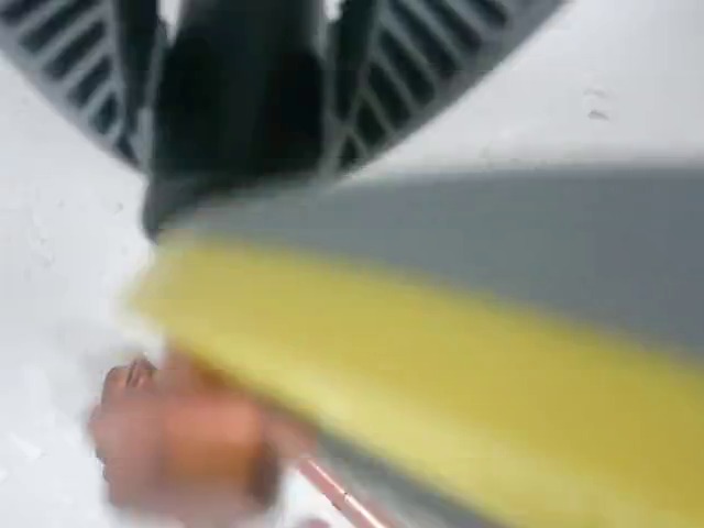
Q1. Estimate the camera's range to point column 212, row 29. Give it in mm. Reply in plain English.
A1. In camera coordinates, point column 212, row 29 has a depth of 82 mm.

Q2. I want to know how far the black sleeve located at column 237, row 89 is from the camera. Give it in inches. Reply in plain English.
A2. Along the camera's viewing axis, the black sleeve located at column 237, row 89 is 3.1 in out.

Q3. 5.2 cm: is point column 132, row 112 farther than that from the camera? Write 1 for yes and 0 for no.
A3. 1

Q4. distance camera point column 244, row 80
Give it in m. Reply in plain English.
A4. From the viewpoint of this photo, point column 244, row 80 is 0.080 m away.

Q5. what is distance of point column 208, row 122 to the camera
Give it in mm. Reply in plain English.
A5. The distance between the lens and point column 208, row 122 is 79 mm.

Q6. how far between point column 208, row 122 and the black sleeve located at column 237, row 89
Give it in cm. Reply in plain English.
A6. The real-world distance between point column 208, row 122 and the black sleeve located at column 237, row 89 is approximately 0.7 cm.

